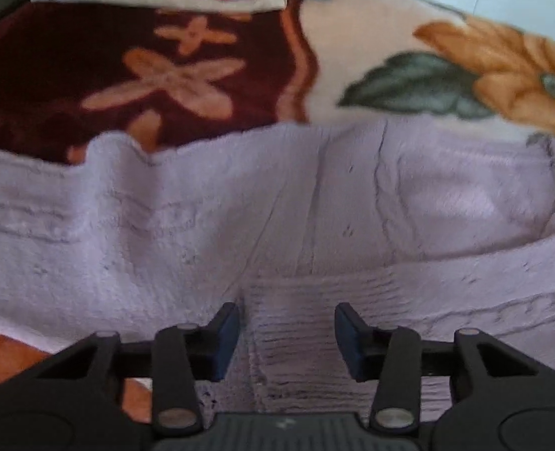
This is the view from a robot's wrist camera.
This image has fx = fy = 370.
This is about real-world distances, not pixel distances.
the spot at (364,225)–the spot at (10,175) distance: 25 centimetres
distance from camera to the spot at (176,152): 27 centimetres
dist the spot at (148,6) to the spot at (473,90): 47 centimetres
viewer distance to the spot at (10,175): 22 centimetres
